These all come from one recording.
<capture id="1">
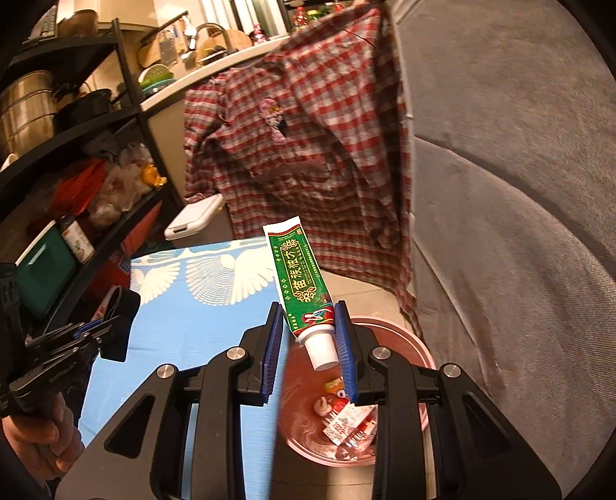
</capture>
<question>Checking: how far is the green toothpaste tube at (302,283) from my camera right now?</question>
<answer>~0.138 m</answer>
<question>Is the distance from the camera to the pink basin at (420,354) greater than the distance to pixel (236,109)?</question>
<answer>Nope</answer>
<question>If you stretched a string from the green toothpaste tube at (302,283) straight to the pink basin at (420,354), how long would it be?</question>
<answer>~0.280 m</answer>
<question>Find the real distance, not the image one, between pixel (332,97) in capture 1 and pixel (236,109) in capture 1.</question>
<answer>~0.385 m</answer>
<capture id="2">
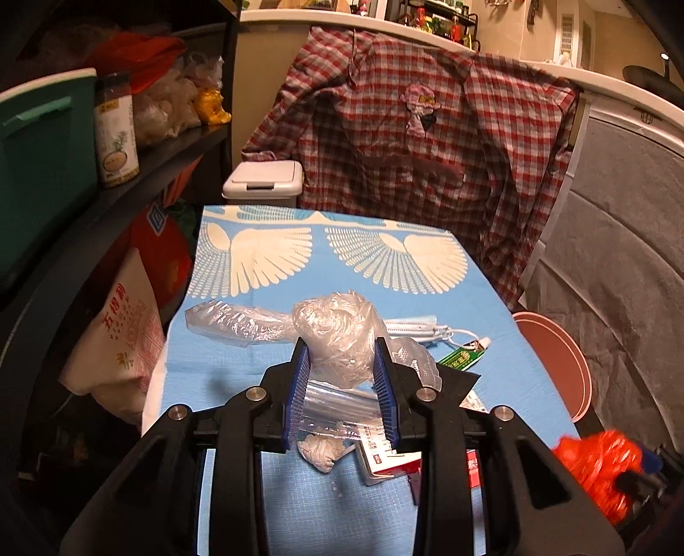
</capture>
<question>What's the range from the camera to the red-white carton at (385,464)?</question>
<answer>~0.154 m</answer>
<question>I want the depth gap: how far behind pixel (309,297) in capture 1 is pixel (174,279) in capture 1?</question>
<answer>~0.377 m</answer>
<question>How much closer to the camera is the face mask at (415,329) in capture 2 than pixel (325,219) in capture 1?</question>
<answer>0.478 m</answer>
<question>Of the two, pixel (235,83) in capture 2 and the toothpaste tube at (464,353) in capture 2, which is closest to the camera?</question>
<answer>The toothpaste tube at (464,353) in capture 2</answer>
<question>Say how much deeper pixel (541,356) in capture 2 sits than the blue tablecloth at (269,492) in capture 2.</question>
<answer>~0.288 m</answer>
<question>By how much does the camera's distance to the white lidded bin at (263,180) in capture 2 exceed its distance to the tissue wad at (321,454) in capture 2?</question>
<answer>~0.406 m</answer>
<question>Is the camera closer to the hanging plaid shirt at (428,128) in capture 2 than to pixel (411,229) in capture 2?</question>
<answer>Nope</answer>
